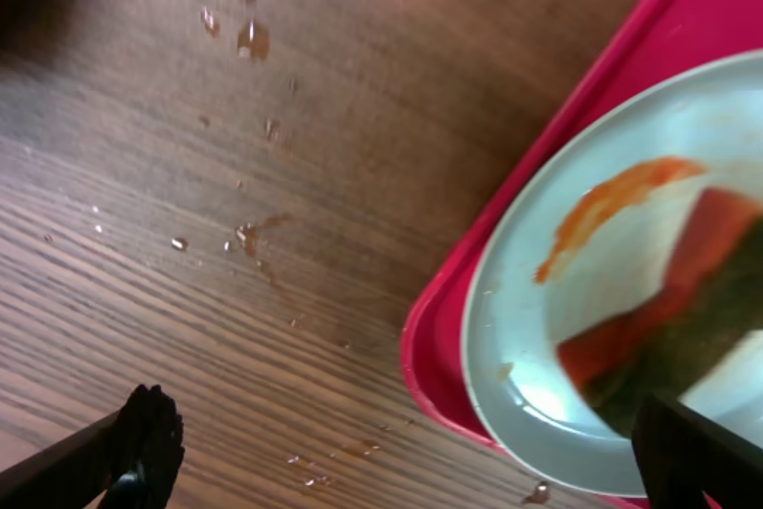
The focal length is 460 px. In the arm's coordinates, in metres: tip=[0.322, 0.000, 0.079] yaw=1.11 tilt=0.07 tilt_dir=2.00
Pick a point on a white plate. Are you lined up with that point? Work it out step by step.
White plate: pixel (755, 115)
Where the gripper would land: (394, 256)
Gap right in the picture ≈ 0.121 m
Gap up in the picture ≈ 0.053 m
Picture right, in the arm's axes = (cos(yaw), sin(yaw)) = (cos(1.11), sin(1.11)) = (0.445, 0.896)
Picture up, in the arm's axes = (-sin(yaw), cos(yaw)) = (-0.896, 0.445)
Move = gap right × picture right + gap up × picture up = 0.121 × (0.445, 0.896) + 0.053 × (-0.896, 0.445) = (0.006, 0.132) m
New position = tip + move = (0.322, 0.000) + (0.006, 0.132) = (0.328, 0.132) m
Distance to move = √(0.006² + 0.132²) = 0.132 m
Lined up (within 0.02 m)? 0.132 ≥ 0.02, so no
